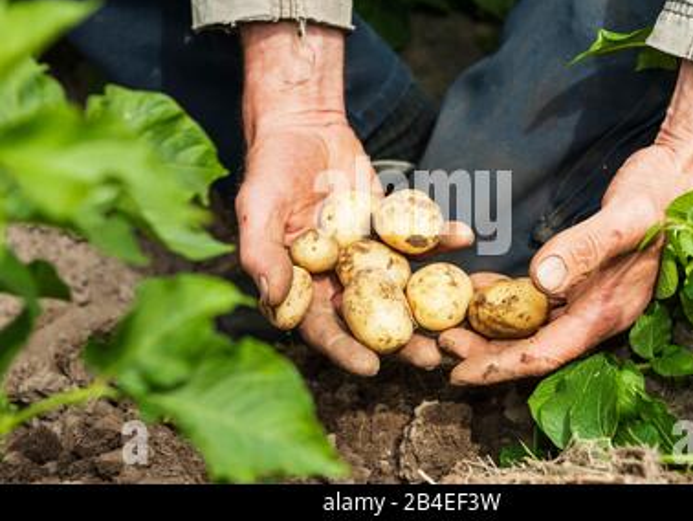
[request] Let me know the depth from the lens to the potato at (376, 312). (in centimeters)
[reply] around 119.4 centimeters
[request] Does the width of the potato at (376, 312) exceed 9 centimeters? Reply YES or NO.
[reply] NO
